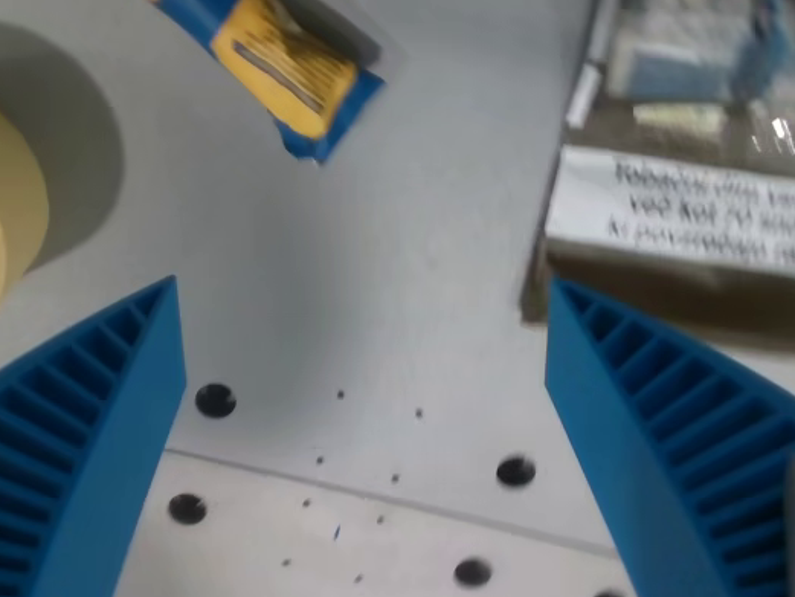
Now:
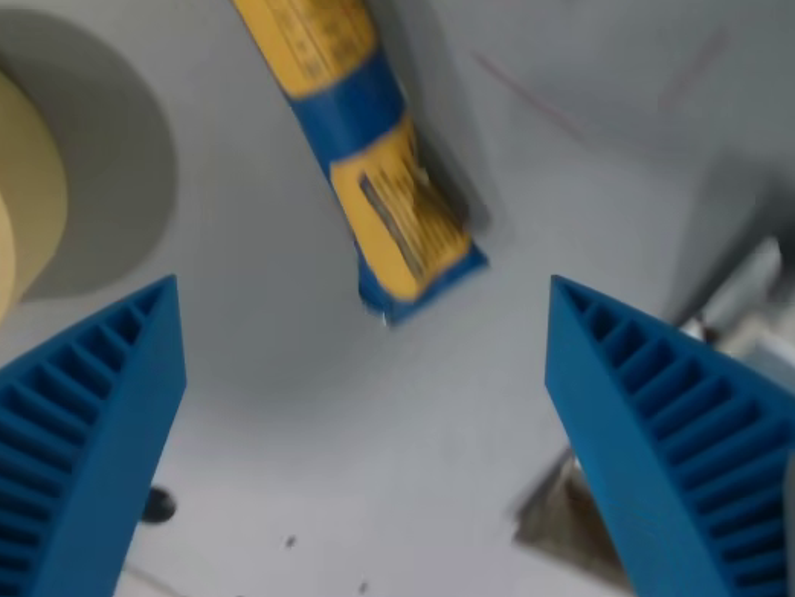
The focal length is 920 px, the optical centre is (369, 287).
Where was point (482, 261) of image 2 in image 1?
[380, 83]
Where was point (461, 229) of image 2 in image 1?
[344, 61]
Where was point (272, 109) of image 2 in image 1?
[156, 25]
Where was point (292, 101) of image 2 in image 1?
[155, 2]
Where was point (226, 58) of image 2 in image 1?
out of view
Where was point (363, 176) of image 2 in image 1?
[235, 42]
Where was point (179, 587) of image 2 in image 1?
[269, 464]
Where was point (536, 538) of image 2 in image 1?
[542, 314]
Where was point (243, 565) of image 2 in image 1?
[312, 428]
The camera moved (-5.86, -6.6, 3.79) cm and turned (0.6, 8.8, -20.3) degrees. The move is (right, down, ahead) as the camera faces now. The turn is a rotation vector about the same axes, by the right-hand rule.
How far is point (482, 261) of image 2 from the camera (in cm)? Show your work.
Match in image 1: (380, 83)
Lens distortion: small
Corrected for the turn = (380, 83) rotated by (-0.6, -8.8, 20.3) degrees = (310, 84)
Disparity in y = 84 - 261 = -177 px
Pixels from centre = 84 - 287 = -203 px
Depth = (focal length * move down - pixels from centre * move ahead) / disparity = (920 * (-6.6) - (-203) * 3.79) / (-177) = (-6072 - (-769.37)) / (-177) = -5302.63 / (-177) = 30.0 cm
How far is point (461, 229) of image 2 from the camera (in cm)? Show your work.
Match in image 1: (344, 61)
Lens distortion: small
Corrected for the turn = (344, 61) rotated by (-0.6, -8.8, 20.3) degrees = (284, 49)
Disparity in y = 49 - 229 = -180 px
Pixels from centre = 49 - 287 = -238 px
Depth = (focal length * move down - pixels from centre * move ahead) / disparity = (920 * (-6.6) - (-238) * 3.79) / (-180) = (-6072 - (-902.02)) / (-180) = -5169.98 / (-180) = 28.7 cm
